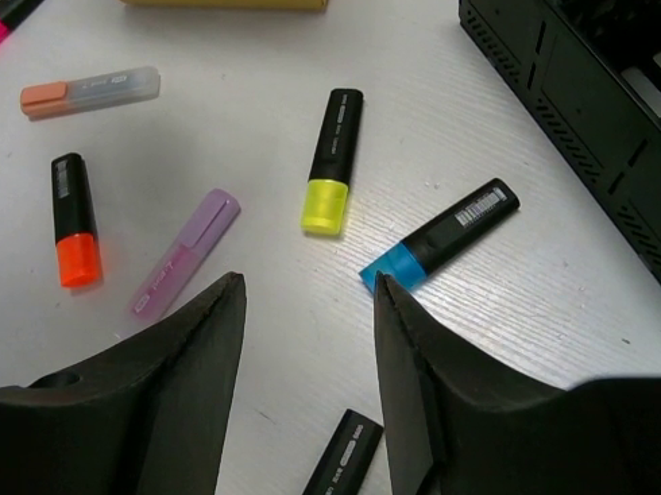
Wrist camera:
(1) Checking: how far is the point at (386, 155) from my camera right now?
A) 11.2 cm B) 35.6 cm C) 20.0 cm
Solution: B
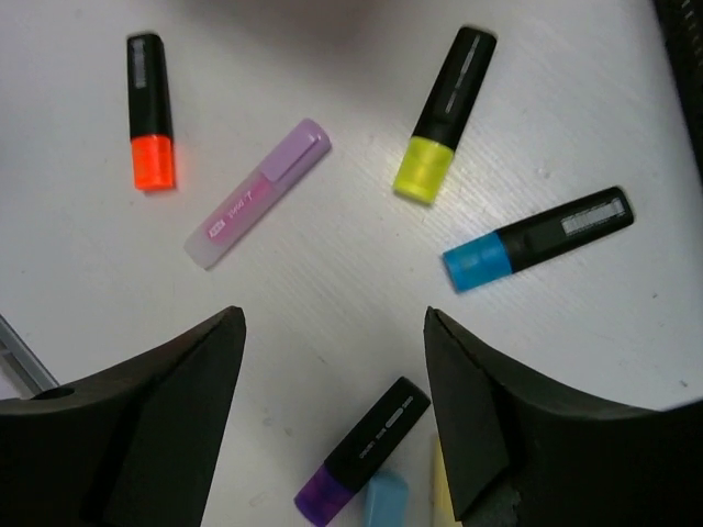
(2) Checking: how far is the point at (213, 399) from my camera right now?
A) 2.5 cm B) 25.7 cm C) 5.5 cm D) 11.9 cm
Solution: D
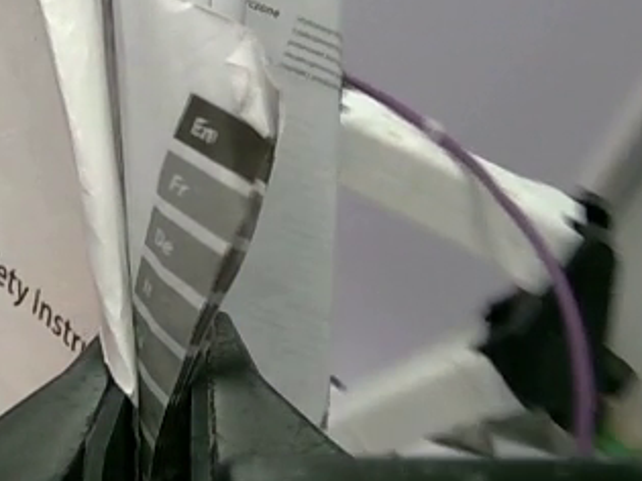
(3) Checking: how far is the point at (131, 192) from my camera right now?
A) 11.3 cm B) 3.1 cm C) 5.9 cm D) 21.6 cm
Solution: A
